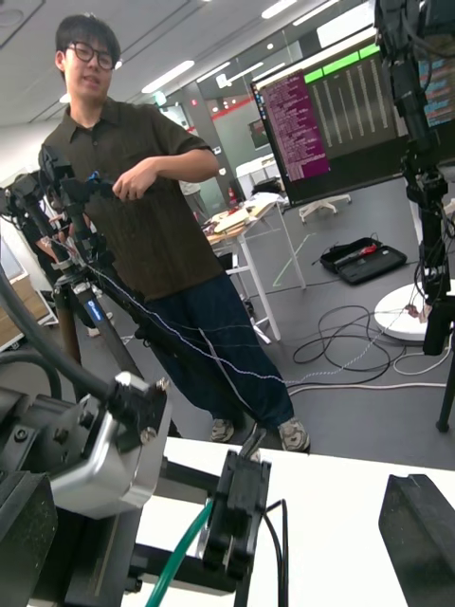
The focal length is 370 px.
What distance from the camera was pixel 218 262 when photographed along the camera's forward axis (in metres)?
1.316

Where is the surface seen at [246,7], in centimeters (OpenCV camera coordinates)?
(29.2, -352.1, 435.6)

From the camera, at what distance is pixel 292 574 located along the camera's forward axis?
401 mm

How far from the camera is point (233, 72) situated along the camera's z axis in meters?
5.054

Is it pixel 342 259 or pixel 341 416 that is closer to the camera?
pixel 341 416

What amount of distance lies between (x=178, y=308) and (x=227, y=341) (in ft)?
0.710

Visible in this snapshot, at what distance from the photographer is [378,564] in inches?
14.79

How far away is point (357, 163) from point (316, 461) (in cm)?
156.6

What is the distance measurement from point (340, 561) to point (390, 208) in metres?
3.707

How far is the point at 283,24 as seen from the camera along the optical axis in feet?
15.213

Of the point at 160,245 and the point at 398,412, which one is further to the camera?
the point at 398,412

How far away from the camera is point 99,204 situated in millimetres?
1126

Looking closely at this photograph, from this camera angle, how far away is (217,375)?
1.413 meters

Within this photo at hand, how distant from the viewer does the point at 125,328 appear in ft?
11.671

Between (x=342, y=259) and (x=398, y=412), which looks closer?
(x=398, y=412)

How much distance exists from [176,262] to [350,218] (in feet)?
9.999

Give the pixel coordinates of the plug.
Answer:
[236,512]

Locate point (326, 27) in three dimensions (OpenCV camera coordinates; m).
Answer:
(1.283, -3.405, 4.531)
